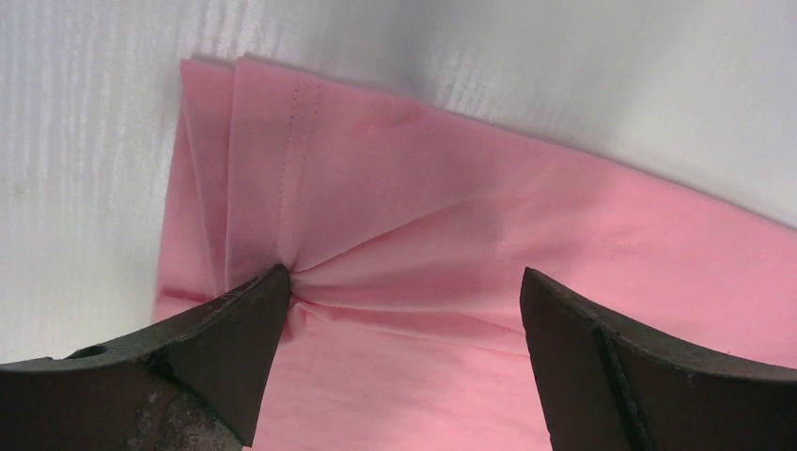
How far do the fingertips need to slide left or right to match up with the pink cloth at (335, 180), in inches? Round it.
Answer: left 1
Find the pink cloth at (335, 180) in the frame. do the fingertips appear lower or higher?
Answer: lower
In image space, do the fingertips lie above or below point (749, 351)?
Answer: above
